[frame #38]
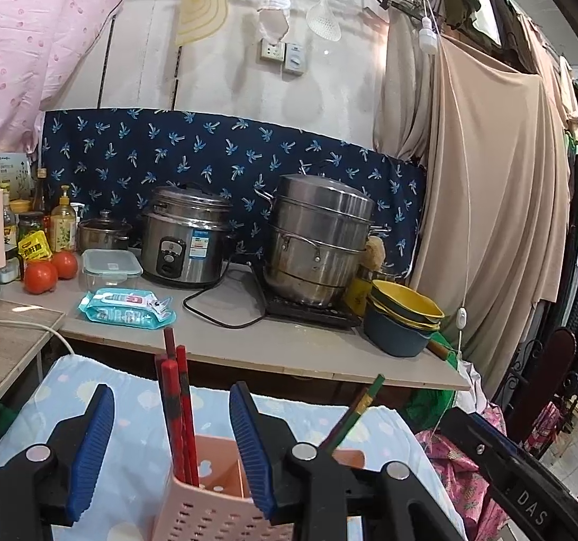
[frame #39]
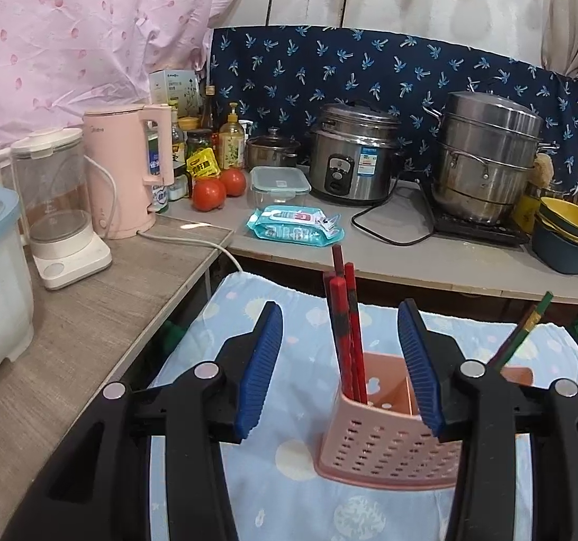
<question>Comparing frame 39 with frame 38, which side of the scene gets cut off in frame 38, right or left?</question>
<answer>left</answer>
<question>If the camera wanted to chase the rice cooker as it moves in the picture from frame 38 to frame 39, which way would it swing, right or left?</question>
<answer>right</answer>
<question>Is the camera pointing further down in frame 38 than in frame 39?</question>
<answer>no</answer>
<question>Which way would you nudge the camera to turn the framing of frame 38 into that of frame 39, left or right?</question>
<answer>left</answer>
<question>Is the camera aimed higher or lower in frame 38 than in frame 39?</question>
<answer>higher</answer>
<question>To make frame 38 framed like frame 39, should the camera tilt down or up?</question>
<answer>down</answer>
